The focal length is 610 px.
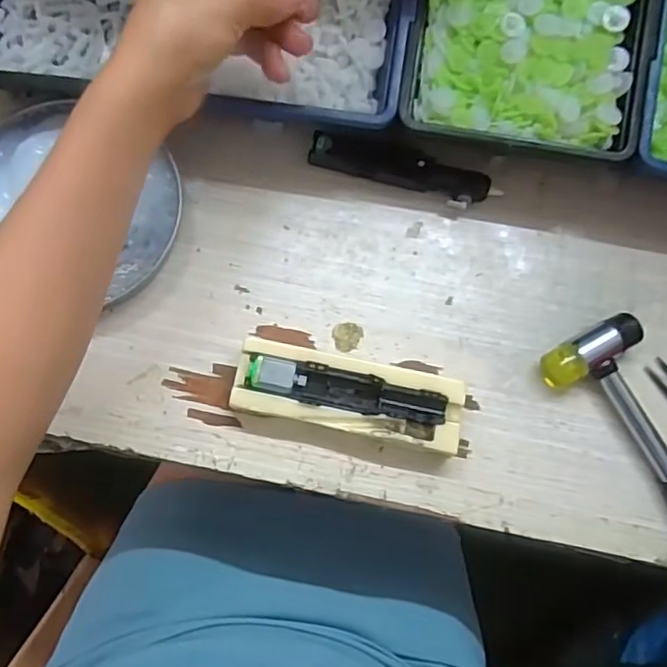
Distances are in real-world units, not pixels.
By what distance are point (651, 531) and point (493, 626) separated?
597 mm

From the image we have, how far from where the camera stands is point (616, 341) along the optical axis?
0.391 m

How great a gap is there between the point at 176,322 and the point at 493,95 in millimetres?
248

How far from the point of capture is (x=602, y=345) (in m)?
0.390

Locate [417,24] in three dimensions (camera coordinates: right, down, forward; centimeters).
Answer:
(5.0, -18.9, 38.7)

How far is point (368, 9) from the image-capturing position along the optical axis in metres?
0.393

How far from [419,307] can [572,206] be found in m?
0.133

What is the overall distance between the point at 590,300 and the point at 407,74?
18.8cm

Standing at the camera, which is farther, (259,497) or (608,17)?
(259,497)

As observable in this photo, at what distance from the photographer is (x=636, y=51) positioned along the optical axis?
1.295 ft

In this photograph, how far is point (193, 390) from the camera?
1.254 feet

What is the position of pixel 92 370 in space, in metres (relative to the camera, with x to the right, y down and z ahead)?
(-0.153, 0.024, 0.377)

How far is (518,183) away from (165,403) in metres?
0.282

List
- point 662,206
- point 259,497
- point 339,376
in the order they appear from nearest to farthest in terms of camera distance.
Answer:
point 339,376 → point 662,206 → point 259,497

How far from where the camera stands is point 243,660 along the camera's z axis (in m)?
0.379

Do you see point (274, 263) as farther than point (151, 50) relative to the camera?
Yes

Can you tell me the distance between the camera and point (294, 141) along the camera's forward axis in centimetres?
41.9

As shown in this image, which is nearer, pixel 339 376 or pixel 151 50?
pixel 151 50

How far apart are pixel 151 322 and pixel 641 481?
0.325 meters

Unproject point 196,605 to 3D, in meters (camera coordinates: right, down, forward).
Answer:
(-0.100, 0.199, 0.434)

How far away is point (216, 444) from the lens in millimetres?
376

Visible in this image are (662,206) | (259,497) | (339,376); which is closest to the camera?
(339,376)

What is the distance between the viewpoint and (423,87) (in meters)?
0.394
